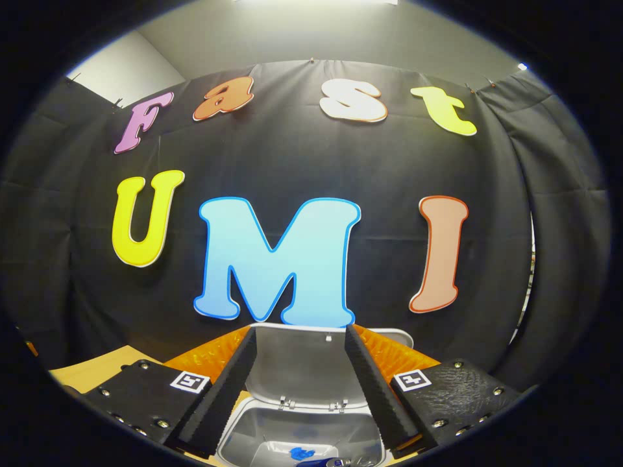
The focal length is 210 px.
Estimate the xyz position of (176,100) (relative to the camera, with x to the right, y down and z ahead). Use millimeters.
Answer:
(-479, -563, 482)

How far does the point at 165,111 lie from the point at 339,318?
0.91 m

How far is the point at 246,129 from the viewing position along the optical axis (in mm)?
446

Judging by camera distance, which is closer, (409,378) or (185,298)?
(409,378)

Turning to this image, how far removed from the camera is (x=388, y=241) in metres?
0.40

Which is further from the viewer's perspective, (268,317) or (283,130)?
(283,130)

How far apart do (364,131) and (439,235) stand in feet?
1.06

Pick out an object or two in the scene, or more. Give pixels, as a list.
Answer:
- garbage bin [302, 421]

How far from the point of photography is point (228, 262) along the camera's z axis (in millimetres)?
394

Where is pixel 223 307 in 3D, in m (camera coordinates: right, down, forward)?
(-0.186, 0.178, 0.388)

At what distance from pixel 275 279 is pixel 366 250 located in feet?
0.62

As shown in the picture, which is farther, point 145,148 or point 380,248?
point 145,148

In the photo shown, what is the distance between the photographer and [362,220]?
0.40m

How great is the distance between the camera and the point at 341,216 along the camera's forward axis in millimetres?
397

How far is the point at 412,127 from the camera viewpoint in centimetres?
43.3

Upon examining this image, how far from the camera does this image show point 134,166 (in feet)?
1.47

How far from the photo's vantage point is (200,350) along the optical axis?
0.09 meters

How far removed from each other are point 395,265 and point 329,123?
1.312 ft
